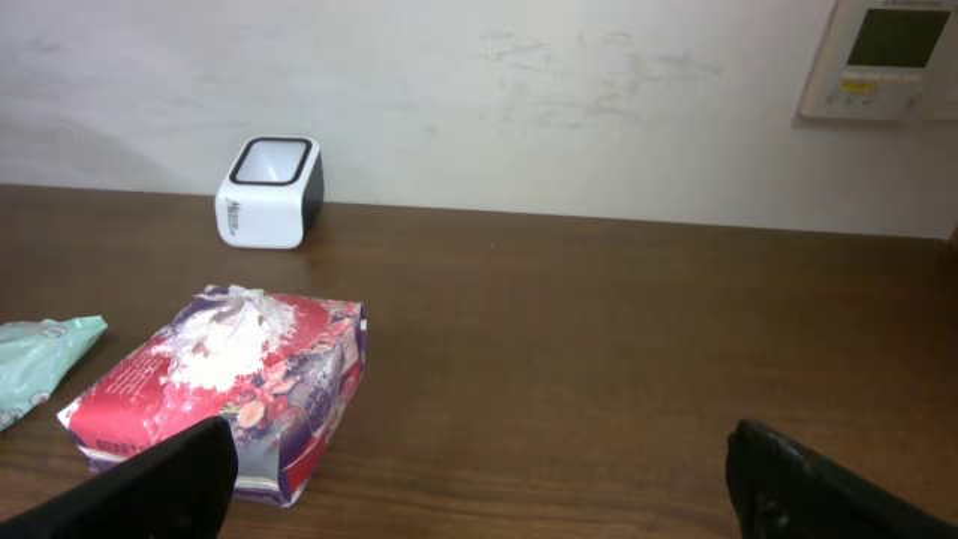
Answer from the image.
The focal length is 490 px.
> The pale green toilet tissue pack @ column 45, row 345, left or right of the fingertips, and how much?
Left by 0.293 m
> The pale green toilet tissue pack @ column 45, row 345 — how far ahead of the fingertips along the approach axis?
Approx. 0.202 m
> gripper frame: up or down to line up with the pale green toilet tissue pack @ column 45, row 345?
Down
